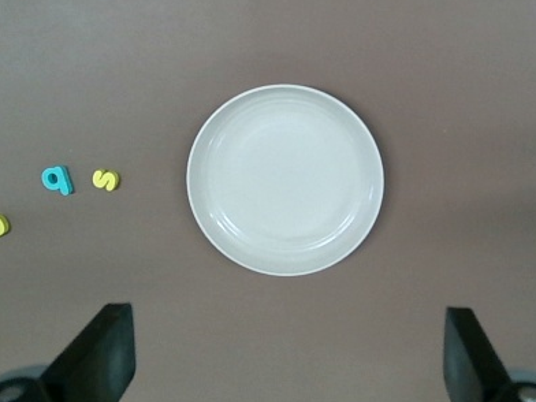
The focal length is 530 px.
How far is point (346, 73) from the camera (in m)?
0.539
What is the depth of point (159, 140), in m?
0.555
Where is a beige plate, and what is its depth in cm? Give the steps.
Location: (286, 181)
Edge pixels: (186, 180), (384, 180)
Span in the image = 384 - 186 = 198 px
True span ≈ 20.0 cm
Distance = focal length × true span / span in the image = 530 × 20.0 / 198 = 53.5 cm
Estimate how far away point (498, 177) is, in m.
0.551
